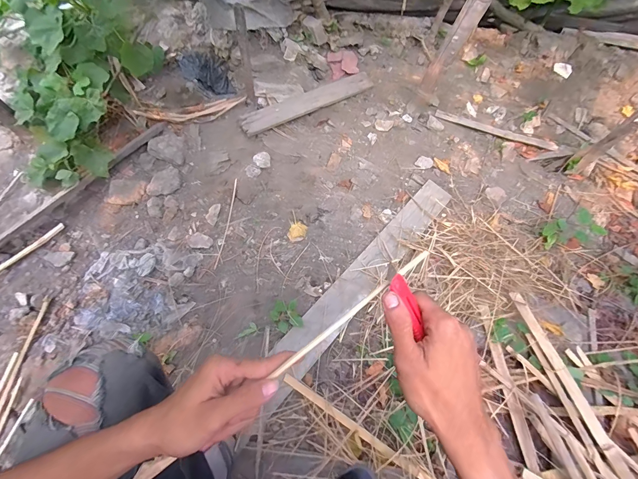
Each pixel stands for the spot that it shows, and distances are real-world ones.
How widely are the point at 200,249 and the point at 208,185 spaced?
0.236 m

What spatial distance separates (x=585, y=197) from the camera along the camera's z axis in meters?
1.161

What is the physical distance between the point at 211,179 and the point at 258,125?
0.898 ft

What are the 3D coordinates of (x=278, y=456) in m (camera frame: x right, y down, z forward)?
(-0.089, 0.480, 0.681)

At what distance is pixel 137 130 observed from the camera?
1.082 m

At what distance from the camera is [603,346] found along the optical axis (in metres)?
0.855

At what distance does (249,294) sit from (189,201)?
1.280 ft

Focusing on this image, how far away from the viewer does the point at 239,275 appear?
945 millimetres

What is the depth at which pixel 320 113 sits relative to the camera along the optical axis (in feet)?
4.003

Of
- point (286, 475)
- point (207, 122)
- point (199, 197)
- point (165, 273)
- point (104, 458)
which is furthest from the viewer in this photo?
point (207, 122)

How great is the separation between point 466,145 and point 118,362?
1.298m

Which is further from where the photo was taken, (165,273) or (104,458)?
(165,273)

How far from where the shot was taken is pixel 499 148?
47.92 inches

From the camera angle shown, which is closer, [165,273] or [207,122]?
[165,273]

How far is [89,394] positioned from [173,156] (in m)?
0.888

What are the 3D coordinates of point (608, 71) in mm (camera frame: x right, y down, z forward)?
(1215, -705, 1297)

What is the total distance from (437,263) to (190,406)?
83.0cm

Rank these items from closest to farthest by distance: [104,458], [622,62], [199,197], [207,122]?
[104,458] < [199,197] < [207,122] < [622,62]

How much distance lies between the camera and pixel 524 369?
0.793m

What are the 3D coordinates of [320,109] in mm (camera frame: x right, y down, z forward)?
(5, -516, 1222)

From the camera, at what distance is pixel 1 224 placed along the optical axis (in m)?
0.948

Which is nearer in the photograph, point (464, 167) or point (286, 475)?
point (286, 475)

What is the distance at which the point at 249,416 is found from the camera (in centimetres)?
30.5
